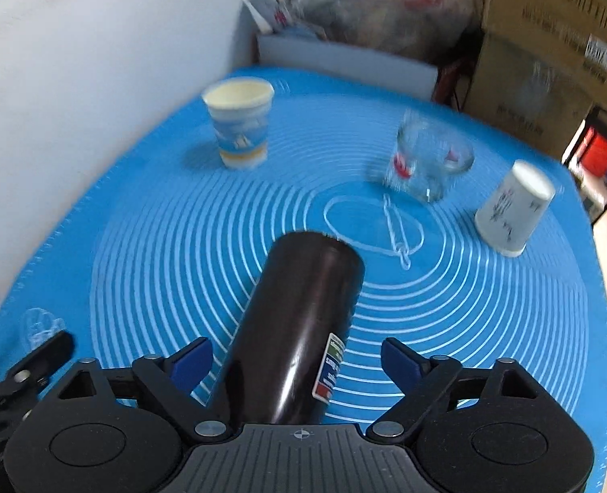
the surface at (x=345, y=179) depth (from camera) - 32 cm.
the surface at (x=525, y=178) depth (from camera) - 22 cm.
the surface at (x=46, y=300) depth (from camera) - 22 cm.
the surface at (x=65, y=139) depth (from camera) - 26 cm.
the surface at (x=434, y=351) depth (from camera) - 21 cm.
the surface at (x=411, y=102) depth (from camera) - 46 cm.
